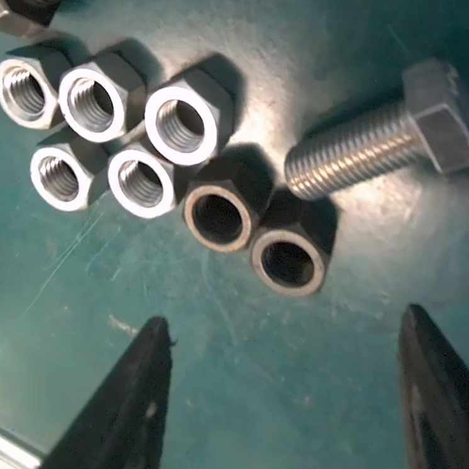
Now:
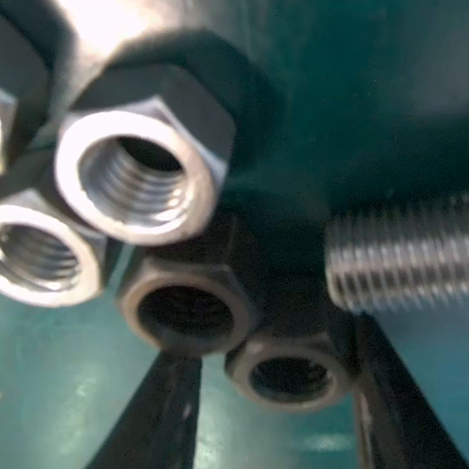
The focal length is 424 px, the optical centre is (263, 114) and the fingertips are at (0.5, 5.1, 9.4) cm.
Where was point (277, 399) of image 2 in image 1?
[286, 284]
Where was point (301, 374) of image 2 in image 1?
[295, 262]
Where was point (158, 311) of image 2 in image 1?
[205, 222]
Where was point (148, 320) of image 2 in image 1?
[199, 226]
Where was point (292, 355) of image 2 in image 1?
[281, 240]
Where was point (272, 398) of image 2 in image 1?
[282, 283]
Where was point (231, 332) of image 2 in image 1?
[242, 229]
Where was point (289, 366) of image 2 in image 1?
[290, 262]
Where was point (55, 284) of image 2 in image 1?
[153, 205]
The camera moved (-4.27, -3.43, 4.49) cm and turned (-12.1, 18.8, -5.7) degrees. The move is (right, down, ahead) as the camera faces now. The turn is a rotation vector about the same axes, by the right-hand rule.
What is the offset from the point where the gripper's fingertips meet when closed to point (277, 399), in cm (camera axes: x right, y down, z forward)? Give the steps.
Same point in image 1: (286, 284)
Lens distortion: small
Without the rotation = (286, 284) rotated by (12.1, -18.8, 5.7) degrees = (134, 186)
Parallax in y = 186 − 399 = -213 px
Pixels from centre = 186 − 114 = 72 px
Depth = (focal length × move down − pixels from centre × move ahead) ÷ parallax = (424 × (-3.43) − 72 × 4.49) ÷ (-213) = (-1454.32 − 323.28) ÷ (-213) = -1777.6 ÷ (-213) = 8.3 cm
Right of the camera ≈ 0.3 cm
Down from the camera ≈ 5.2 cm
From the fingertips = (right, down, depth) − fingertips = (0.3, 5.2, 8.3) − (0.5, 5.1, 9.4) = (-0.2, 0.1, -1.1) cm
Is that point where the fingertips would close? yes
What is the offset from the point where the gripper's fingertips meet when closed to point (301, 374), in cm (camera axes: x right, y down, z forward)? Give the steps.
Same point in image 1: (295, 262)
Lens distortion: small
Without the rotation = (295, 262) rotated by (12.1, -18.8, 5.7) degrees = (145, 165)
Parallax in y = 165 − 374 = -209 px
Pixels from centre = 165 − 114 = 51 px
Depth = (focal length × move down − pixels from centre × move ahead) ÷ parallax = (424 × (-3.43) − 51 × 4.49) ÷ (-209) = (-1454.32 − 228.99) ÷ (-209) = -1683.31 ÷ (-209) = 8.1 cm
Right of the camera ≈ 0.7 cm
Down from the camera ≈ 4.6 cm
From the fingertips = (right, down, depth) − fingertips = (0.7, 4.6, 8.1) − (0.5, 5.1, 9.4) = (0.2, -0.5, -1.3) cm
Is that point where the fingertips would close? maybe
